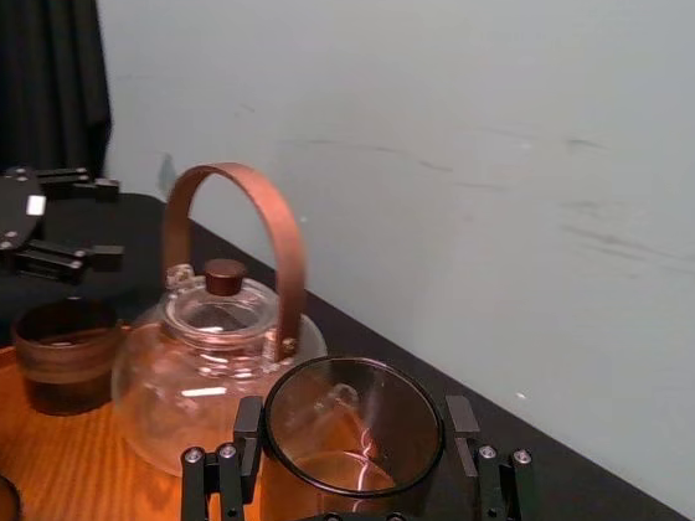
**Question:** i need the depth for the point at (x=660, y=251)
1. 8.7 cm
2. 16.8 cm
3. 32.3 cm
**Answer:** 3

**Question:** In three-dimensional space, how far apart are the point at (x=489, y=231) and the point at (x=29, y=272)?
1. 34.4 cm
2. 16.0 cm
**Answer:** 1

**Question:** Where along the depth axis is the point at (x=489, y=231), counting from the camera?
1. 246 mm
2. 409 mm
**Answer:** 2

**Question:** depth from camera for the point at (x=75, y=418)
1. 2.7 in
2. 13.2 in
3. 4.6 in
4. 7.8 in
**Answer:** 2

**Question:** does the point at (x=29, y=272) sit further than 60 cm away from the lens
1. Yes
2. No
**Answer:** 2

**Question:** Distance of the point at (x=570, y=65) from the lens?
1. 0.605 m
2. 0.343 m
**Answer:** 2

